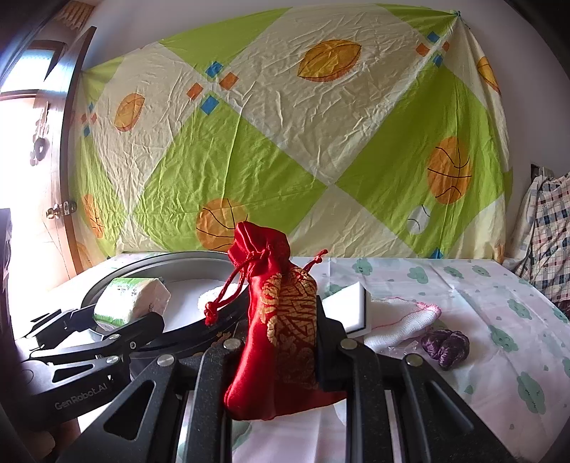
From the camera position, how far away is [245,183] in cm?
45.5

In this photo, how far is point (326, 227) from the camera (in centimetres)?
49.0

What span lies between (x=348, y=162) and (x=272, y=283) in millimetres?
388

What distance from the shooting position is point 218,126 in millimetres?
420

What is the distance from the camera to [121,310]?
0.124 m

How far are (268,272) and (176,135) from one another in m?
0.503

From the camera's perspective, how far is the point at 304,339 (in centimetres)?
8.5

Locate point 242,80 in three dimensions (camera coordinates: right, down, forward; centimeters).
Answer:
(-10.1, -36.8, 37.9)

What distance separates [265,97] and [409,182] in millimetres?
365

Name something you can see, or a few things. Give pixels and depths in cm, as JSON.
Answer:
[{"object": "red drawstring pouch", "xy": [281, 320], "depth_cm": 8.8}, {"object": "purple scrunchie", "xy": [445, 347], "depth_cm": 16.6}, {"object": "pink-edged white cloth", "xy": [402, 316], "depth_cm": 22.7}]

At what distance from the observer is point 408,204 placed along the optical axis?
1.430 ft

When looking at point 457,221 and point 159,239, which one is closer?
point 457,221

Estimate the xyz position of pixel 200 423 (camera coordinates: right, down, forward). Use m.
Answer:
(-0.024, 0.048, 0.041)

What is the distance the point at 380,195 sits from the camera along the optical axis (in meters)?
0.447

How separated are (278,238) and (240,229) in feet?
0.086

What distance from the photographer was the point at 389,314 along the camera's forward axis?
9.15 inches

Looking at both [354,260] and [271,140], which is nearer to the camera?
[271,140]

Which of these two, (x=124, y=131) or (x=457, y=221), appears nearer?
(x=457, y=221)
